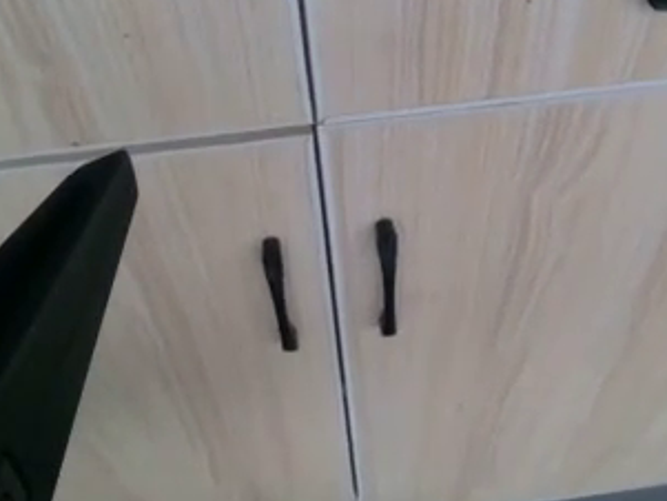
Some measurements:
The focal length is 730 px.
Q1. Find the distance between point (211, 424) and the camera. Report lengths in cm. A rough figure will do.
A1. ~72 centimetres

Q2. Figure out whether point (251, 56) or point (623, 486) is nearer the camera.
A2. point (251, 56)

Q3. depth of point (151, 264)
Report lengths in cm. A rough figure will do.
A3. ~49 centimetres

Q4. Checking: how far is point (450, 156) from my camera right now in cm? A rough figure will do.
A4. ~45 centimetres

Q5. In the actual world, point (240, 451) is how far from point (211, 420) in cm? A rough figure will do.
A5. ~10 centimetres

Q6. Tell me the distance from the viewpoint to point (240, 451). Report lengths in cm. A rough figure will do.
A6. ~79 centimetres

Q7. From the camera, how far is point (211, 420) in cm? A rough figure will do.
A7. ~71 centimetres

